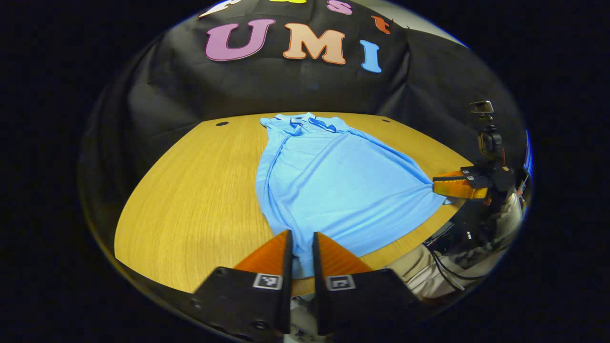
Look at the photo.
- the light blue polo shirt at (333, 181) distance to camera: 23.2 cm
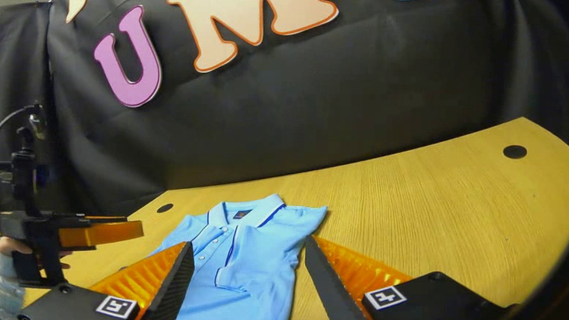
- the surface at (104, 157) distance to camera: 68.9 cm
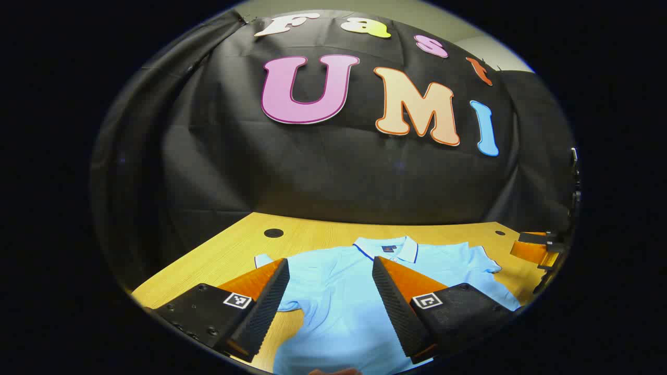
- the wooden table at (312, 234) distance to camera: 43.6 cm
